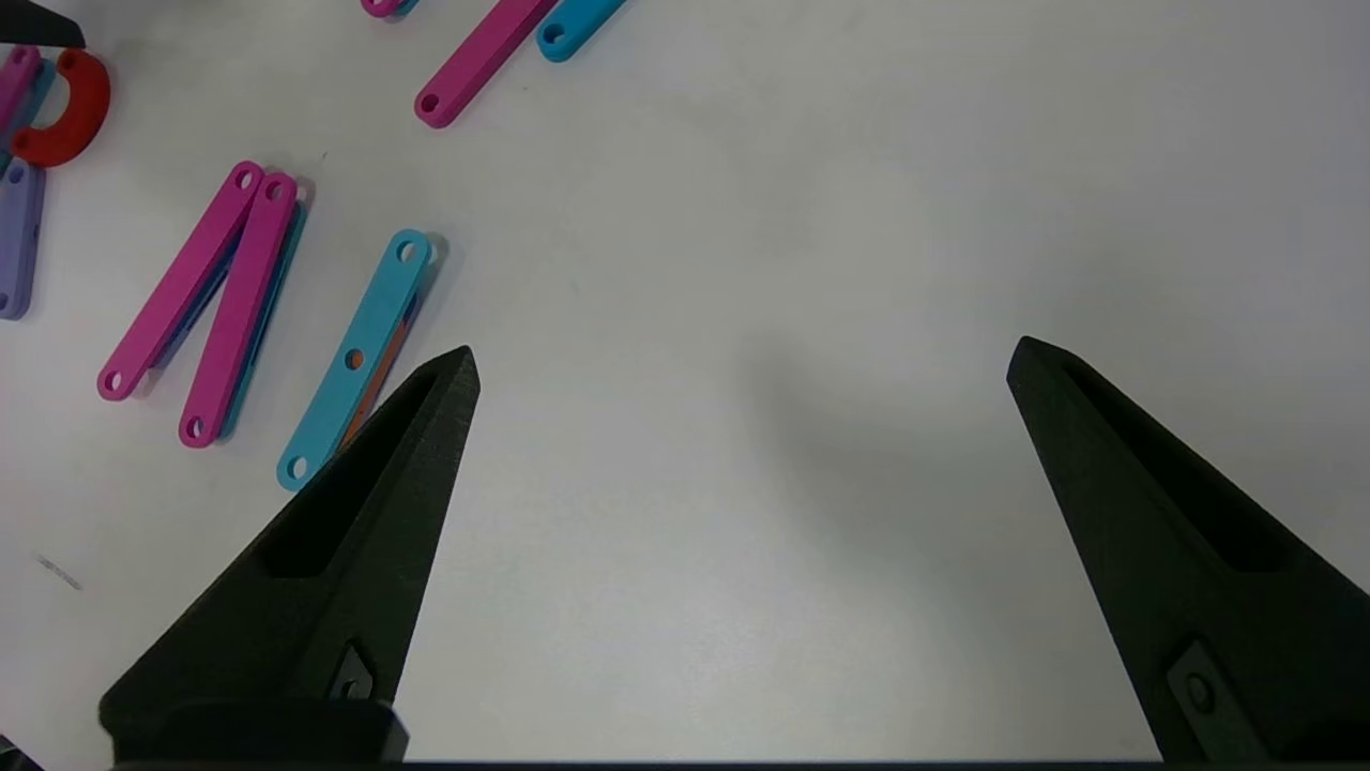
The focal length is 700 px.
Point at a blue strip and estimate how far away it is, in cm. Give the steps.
Location: (387, 301)
Edges: (293, 491), (422, 233)
Size in pixels = √((422 − 293)² + (491 − 233)²) = 288 px
Real size ≈ 11.8 cm
Distance from the camera = focal length × real size ÷ size in pixels = 700 × 11.8 ÷ 288 = 28.7 cm
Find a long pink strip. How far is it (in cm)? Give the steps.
Location: (273, 201)
Edges: (193, 447), (284, 174)
Size in pixels = √((284 − 193)² + (447 − 174)²) = 288 px
Real size ≈ 12.9 cm
Distance from the camera = focal length × real size ÷ size in pixels = 700 × 12.9 ÷ 288 = 31.4 cm
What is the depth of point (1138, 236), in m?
0.231
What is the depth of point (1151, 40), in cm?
24.2
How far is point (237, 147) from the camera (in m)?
0.343
